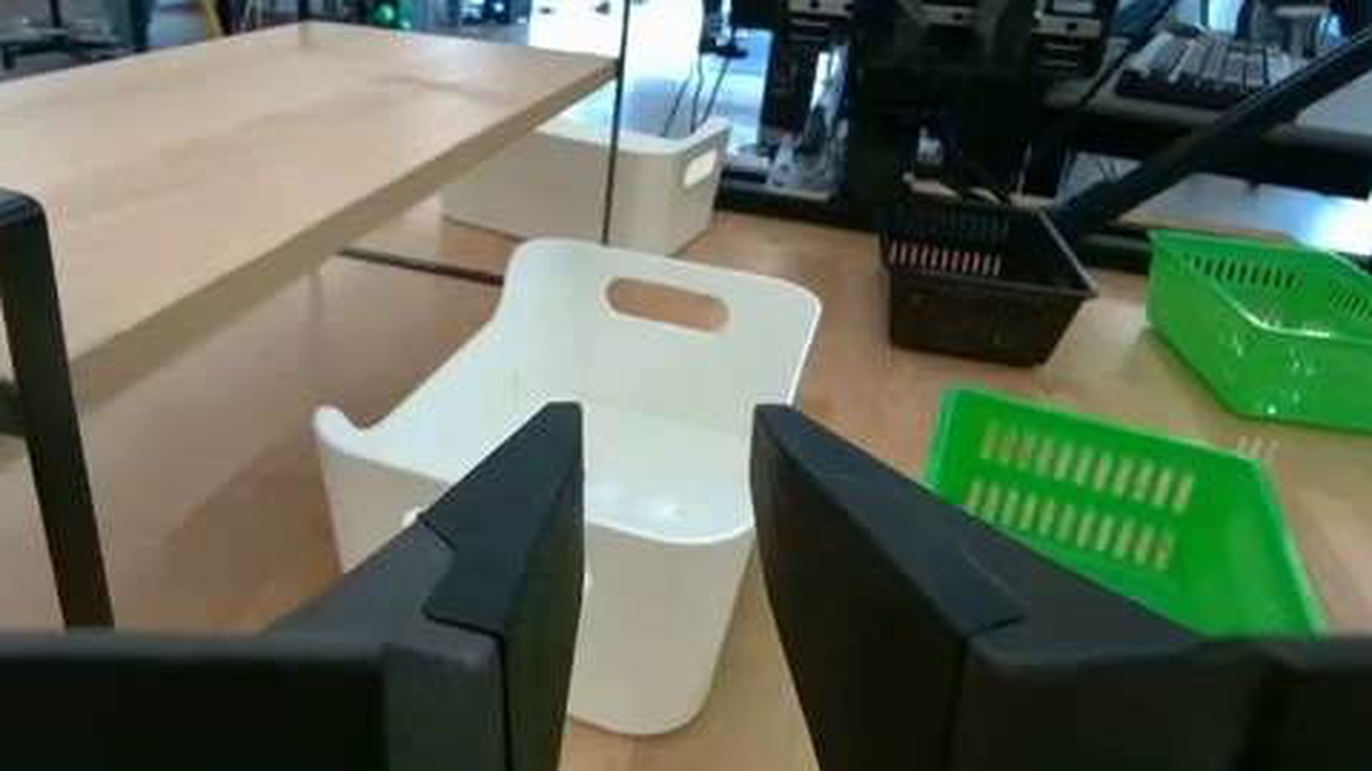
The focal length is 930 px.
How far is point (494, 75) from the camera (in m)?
0.44
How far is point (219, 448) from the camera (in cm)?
40.6
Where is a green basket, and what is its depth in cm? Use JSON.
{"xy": [1307, 342], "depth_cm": 47.9}
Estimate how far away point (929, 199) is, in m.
0.67
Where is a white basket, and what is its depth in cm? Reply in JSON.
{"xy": [665, 382], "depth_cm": 43.7}
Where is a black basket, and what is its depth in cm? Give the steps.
Location: (1015, 305)
Edges: (886, 265), (1089, 298)
Size in pixels = sqrt((1089 - 886)^2 + (298 - 265)^2) = 206 px
Physical size ≈ 10.9 cm
Distance = focal length * physical size / size in pixels = 930 * 10.9 / 206 = 49.2 cm
